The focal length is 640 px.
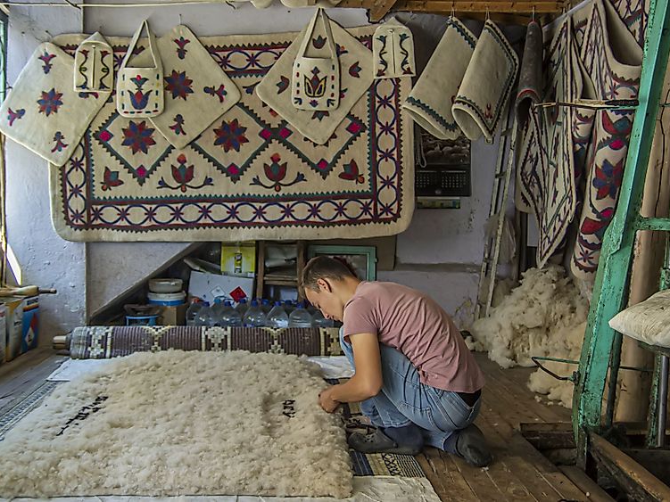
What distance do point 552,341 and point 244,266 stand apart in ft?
6.58

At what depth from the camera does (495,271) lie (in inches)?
165

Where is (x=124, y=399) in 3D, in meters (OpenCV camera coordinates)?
(-0.87, 0.61, 2.63)

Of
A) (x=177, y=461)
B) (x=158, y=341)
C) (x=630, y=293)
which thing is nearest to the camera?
(x=177, y=461)

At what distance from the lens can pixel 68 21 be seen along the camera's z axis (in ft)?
12.6

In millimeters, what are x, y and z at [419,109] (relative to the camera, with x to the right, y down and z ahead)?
(476, -798, 3626)

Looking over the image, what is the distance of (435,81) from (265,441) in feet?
7.65

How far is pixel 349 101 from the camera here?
380 centimetres

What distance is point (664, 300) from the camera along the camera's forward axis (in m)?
1.77

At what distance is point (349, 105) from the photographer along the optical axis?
380 centimetres

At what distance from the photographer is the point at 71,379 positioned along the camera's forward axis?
3.10 metres

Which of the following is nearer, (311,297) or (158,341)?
(311,297)

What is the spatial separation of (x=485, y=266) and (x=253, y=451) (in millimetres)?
2612

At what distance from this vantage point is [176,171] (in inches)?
151

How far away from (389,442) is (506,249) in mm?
2225

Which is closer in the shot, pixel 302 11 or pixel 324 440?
pixel 324 440

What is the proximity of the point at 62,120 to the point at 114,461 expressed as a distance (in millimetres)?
2461

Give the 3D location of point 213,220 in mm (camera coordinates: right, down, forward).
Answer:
(-730, -182, 3848)

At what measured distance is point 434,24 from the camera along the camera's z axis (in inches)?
153

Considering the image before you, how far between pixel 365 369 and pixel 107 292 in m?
2.41

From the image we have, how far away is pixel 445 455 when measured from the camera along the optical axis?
228 centimetres

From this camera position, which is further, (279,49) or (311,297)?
(279,49)

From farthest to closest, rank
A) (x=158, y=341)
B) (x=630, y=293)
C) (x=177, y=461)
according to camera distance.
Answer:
(x=158, y=341), (x=630, y=293), (x=177, y=461)
